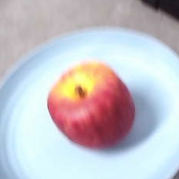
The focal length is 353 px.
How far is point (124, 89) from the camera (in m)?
0.29
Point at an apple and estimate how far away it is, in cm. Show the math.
Position in the image: (92, 105)
Opposite edges: (64, 73), (120, 140)
Apparent size = √((120 − 64)² + (140 − 73)²) = 87 px
Real size ≈ 7.3 cm
Distance = focal length × real size ÷ apparent size = 353 × 7.3 ÷ 87 = 29.6 cm
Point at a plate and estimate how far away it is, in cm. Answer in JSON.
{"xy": [162, 122], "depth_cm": 32.7}
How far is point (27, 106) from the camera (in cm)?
35.9
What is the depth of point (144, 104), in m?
0.34
